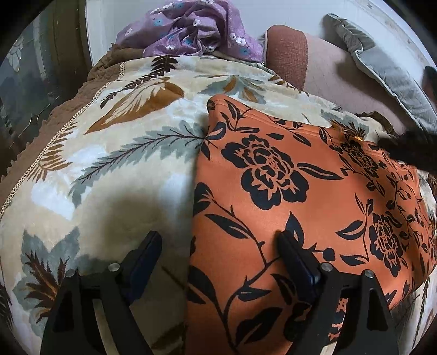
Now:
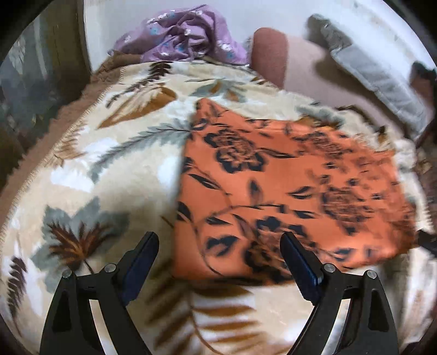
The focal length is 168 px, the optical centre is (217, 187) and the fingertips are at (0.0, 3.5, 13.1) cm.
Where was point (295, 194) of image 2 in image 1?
[342, 233]
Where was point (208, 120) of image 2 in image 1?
[226, 124]
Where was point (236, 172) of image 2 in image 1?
[271, 207]
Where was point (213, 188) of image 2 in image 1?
[242, 236]
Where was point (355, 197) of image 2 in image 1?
[395, 227]
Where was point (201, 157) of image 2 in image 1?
[221, 184]
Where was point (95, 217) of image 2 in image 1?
[74, 260]
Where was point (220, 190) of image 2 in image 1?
[252, 239]
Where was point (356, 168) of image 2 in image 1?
[391, 188]
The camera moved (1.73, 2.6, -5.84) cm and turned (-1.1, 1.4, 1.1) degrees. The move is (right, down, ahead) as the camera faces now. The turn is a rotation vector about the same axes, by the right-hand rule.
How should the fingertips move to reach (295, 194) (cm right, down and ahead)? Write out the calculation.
Match in image 1: (342, 233)
Lens distortion: too large to triangulate
Depth: about 17.0 cm
Right of the camera: about 8.5 cm
Down from the camera: about 0.7 cm
Offset = (right, down, depth) - fingertips = (8.5, 0.7, 17.0) - (0.0, 3.5, 13.1) = (8.5, -2.8, 3.9) cm
Between the fingers? no
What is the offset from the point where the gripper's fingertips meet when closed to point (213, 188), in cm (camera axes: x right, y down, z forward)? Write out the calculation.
Match in image 1: (242, 236)
Lens distortion: small
Corrected for the turn = (242, 236) rotated by (1.1, -1.4, -1.1) degrees = (239, 232)
Parallax in y = 232 - 188 = 44 px
Pixels from centre = 232 - 187 = 45 px
Depth = (focal length * move down - pixels from centre * move ahead) / parallax = (168 * 2.6 - 45 * (-5.84)) / 44 = (436.8 - (-262.8)) / 44 = 699.6 / 44 = 15.9 cm
Right of the camera = (x - centre x) * depth / focal length = (213 - 217) * 15.9 / 168 = -0.4 cm
Down from the camera = (y - centre y) * depth / focal length = (188 - 187) * 15.9 / 168 = 0.1 cm
Offset = (right, down, depth) - fingertips = (-0.4, 0.1, 15.9) - (0.0, 3.5, 13.1) = (-0.4, -3.4, 2.8) cm
Between the fingers? no
